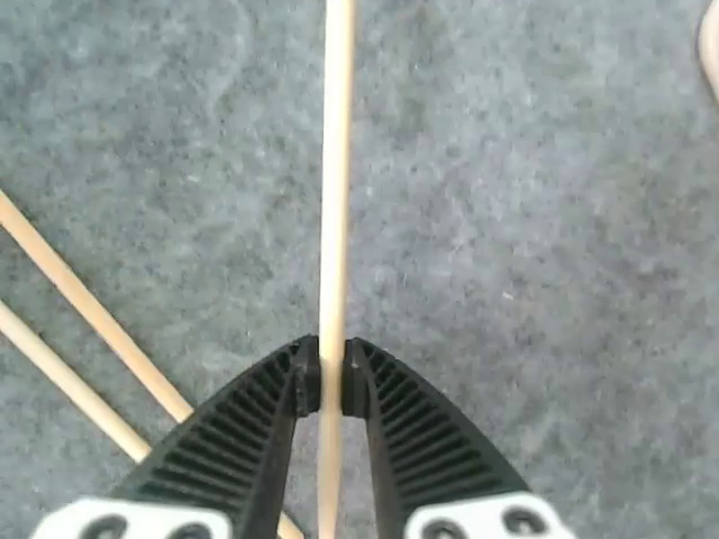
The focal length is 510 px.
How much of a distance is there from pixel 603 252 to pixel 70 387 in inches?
6.58

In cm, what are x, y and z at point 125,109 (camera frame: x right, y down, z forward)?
(-6.8, -4.5, 14.1)

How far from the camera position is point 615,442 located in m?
0.167

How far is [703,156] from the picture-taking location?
154 millimetres

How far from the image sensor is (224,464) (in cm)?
8.3

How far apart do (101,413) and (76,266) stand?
0.149 ft

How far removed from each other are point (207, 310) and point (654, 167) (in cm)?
14.1

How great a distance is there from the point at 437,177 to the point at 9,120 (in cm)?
12.1

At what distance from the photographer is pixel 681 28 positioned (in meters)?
0.147

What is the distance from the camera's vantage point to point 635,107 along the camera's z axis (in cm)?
15.0

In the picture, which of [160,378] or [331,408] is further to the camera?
[160,378]

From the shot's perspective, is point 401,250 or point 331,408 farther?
point 401,250

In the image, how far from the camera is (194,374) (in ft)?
0.508

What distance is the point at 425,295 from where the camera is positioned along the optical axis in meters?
0.155

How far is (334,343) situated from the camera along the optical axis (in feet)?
0.410

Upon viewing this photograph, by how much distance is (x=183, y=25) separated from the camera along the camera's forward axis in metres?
0.139

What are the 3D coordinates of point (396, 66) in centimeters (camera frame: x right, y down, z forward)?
(0.7, -5.8, 14.4)

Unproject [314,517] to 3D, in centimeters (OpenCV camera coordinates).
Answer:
(-1.8, 8.0, 16.5)

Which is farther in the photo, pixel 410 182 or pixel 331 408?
pixel 410 182

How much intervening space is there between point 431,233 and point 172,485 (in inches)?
3.92

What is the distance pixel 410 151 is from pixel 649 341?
0.098 metres
